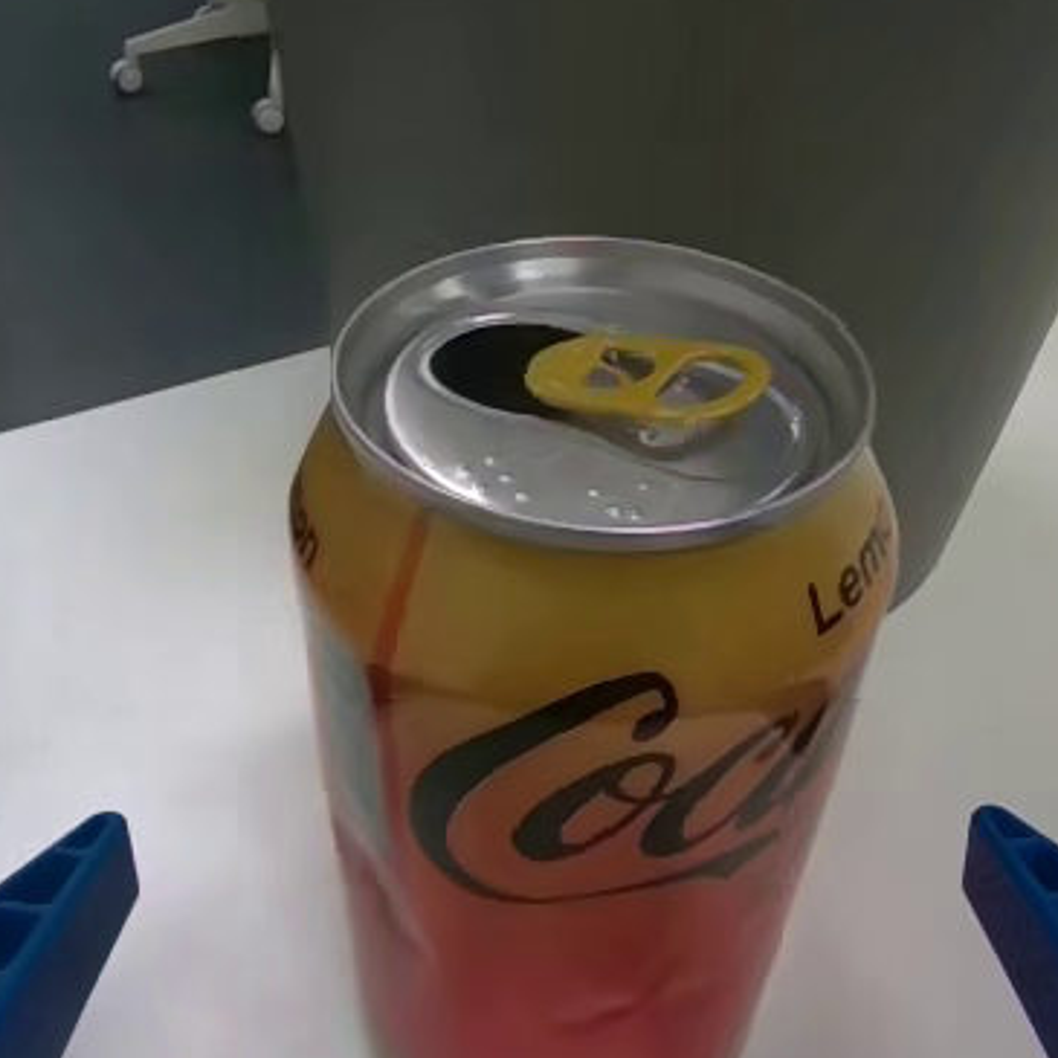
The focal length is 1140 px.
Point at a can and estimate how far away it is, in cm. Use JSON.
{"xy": [589, 613], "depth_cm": 9.9}
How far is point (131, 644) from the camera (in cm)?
25.1
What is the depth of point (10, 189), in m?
2.034
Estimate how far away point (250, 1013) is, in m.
0.189
